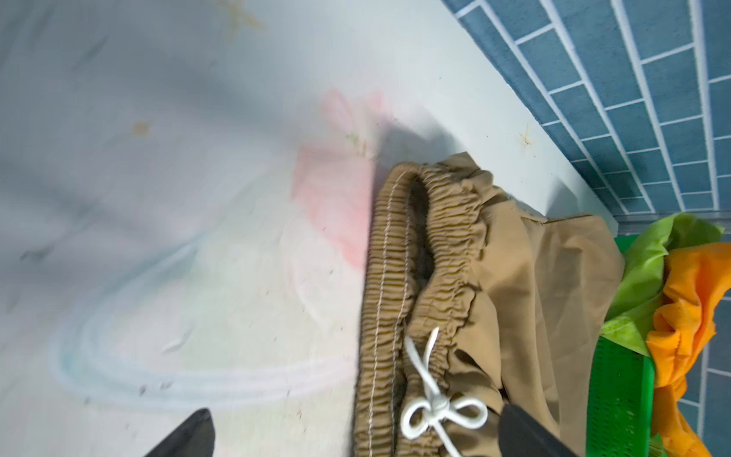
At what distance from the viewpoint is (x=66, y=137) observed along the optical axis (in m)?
0.113

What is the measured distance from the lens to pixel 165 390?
13.0 centimetres

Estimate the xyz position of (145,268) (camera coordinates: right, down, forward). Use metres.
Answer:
(-0.099, 0.017, 0.127)

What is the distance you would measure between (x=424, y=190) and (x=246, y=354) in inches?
6.11

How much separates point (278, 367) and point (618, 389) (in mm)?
456

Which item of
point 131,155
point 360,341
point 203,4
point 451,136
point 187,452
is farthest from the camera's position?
point 451,136

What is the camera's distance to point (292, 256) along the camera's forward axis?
17.2 centimetres

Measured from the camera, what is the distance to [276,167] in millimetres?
167

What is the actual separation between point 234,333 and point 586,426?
1.652 feet

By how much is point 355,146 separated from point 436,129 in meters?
0.095

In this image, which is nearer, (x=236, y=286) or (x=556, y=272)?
(x=236, y=286)

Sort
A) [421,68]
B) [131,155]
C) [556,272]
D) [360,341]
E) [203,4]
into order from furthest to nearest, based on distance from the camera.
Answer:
[556,272], [421,68], [360,341], [203,4], [131,155]

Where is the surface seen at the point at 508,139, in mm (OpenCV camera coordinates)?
(161, -92, 344)

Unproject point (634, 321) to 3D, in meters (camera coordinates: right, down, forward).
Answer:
(0.329, 0.107, 0.362)

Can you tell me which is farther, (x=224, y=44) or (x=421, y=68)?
(x=421, y=68)

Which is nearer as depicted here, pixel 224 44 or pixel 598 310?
pixel 224 44

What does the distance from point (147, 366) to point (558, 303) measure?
377mm

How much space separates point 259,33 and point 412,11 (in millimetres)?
139

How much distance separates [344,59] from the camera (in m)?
0.199

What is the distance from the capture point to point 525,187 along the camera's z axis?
0.373 m

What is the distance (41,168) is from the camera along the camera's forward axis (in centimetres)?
10.8

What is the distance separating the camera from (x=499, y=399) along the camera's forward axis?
0.672 ft

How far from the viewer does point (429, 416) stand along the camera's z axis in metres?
0.182
